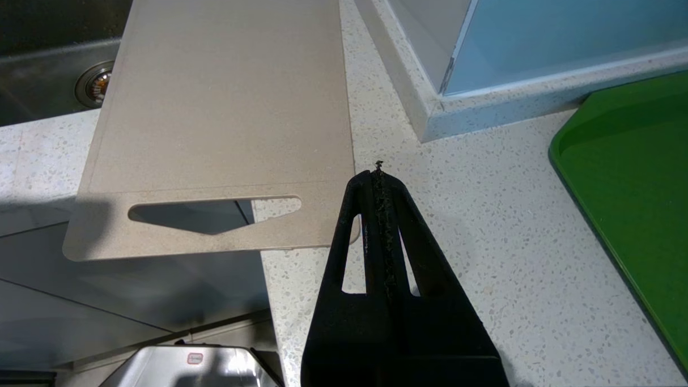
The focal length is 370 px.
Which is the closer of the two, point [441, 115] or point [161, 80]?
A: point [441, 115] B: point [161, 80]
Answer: A: point [441, 115]
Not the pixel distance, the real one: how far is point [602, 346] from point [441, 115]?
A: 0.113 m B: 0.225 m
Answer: B: 0.225 m
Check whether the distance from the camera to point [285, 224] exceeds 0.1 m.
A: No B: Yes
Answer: B: Yes
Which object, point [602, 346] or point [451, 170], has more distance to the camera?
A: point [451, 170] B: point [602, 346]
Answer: A: point [451, 170]
